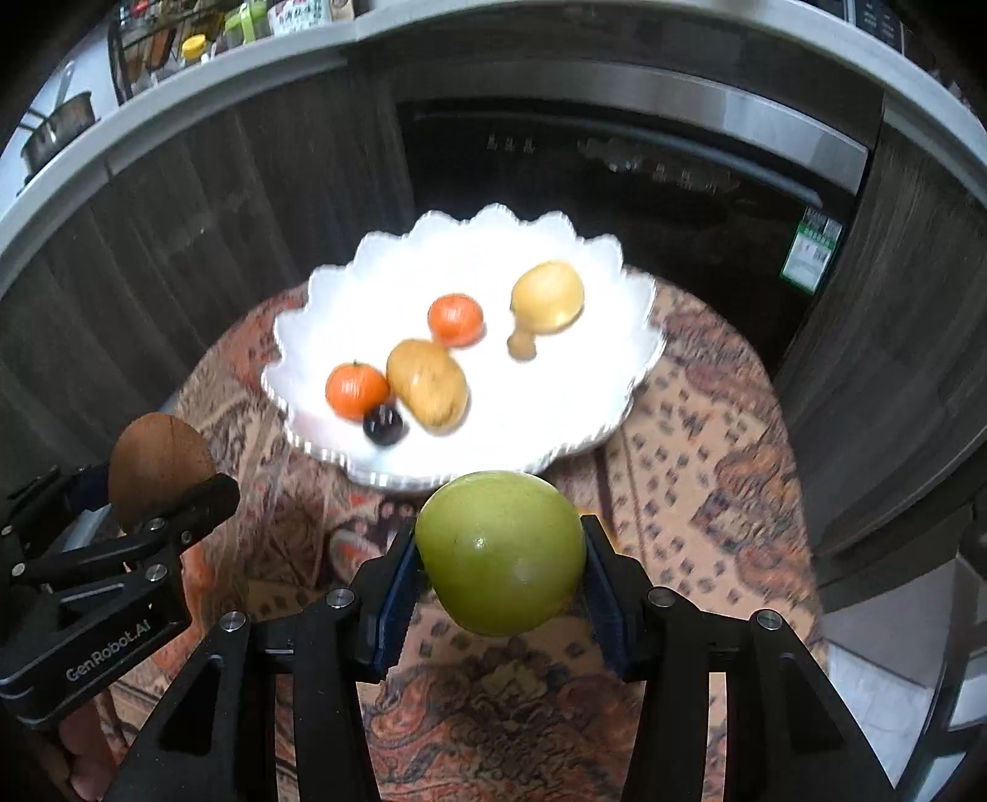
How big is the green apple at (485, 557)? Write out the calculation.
Real size ≈ 4.3 cm
Edge pixels: (426, 578), (582, 523)
Apparent size = √((582 - 426)² + (578 - 523)²) = 165 px
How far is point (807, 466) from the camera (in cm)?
42.8
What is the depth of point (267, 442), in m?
0.275
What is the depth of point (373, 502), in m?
0.241
